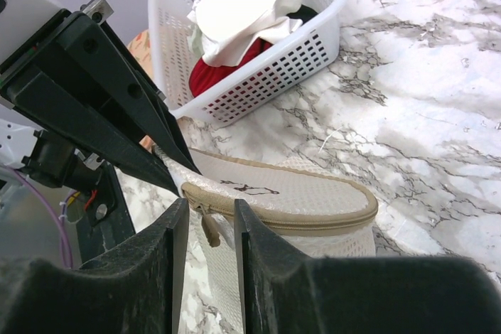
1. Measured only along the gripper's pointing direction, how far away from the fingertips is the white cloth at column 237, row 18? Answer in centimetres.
32.4 cm.
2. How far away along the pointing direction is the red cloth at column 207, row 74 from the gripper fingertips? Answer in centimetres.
30.3 cm.
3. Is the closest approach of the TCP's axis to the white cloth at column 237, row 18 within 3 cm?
No.
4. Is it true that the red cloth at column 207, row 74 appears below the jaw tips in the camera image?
No.
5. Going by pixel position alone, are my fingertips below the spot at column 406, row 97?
Yes.
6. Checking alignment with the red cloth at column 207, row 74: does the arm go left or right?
Left.
